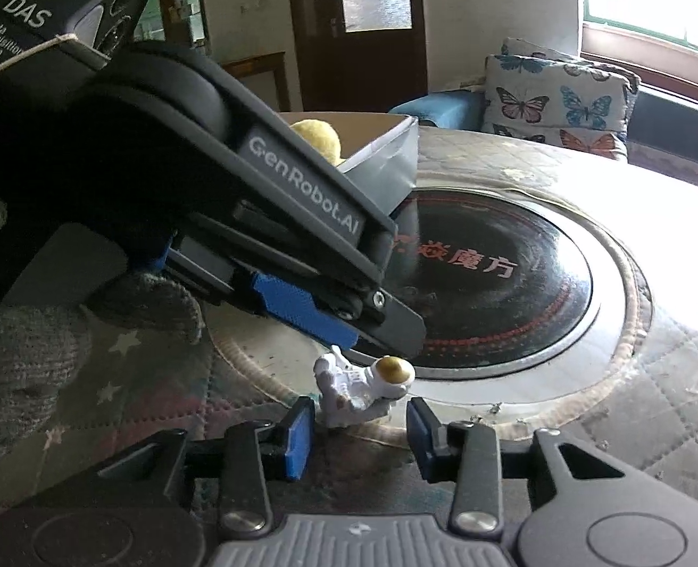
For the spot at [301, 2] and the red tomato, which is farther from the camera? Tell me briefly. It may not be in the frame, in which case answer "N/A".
N/A
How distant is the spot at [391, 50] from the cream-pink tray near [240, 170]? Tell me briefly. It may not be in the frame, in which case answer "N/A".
N/A
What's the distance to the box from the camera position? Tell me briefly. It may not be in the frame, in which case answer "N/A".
About 29.3 centimetres.
